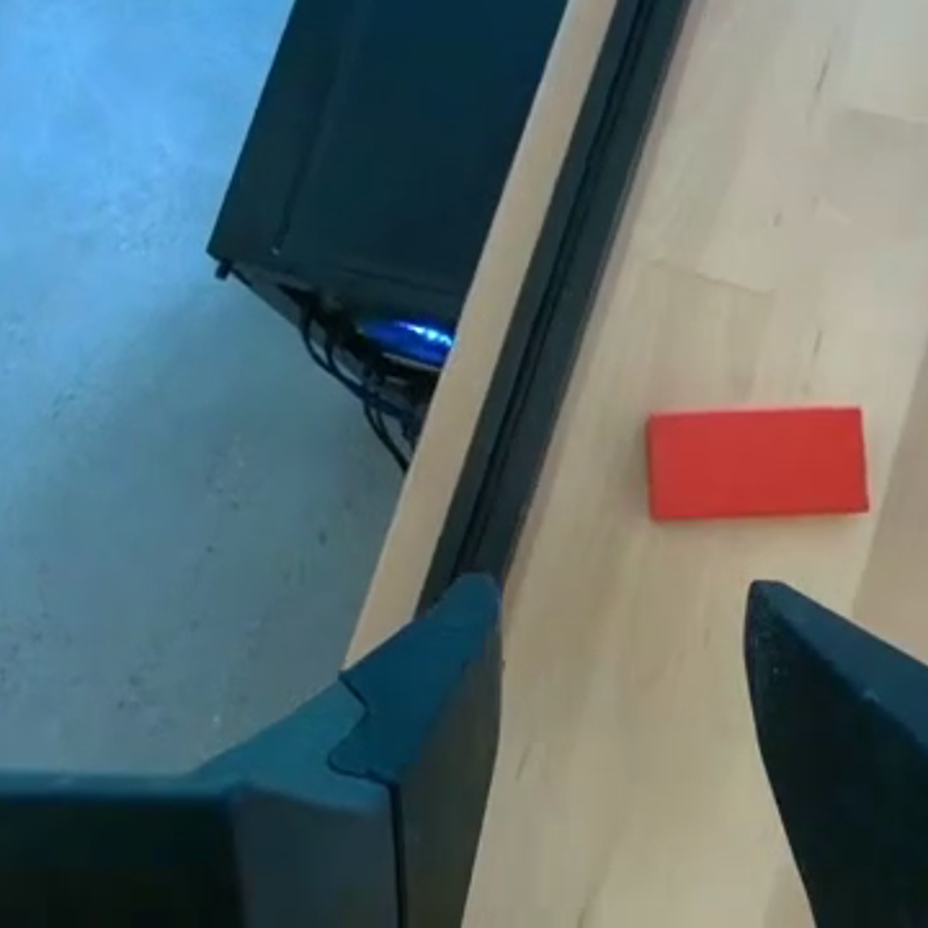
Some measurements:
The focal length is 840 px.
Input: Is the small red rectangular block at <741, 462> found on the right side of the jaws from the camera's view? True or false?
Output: True.
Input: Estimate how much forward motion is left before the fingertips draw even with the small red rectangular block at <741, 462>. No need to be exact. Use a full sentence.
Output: The along-axis distance from the fingertips to the small red rectangular block at <741, 462> works out to 5 inches.
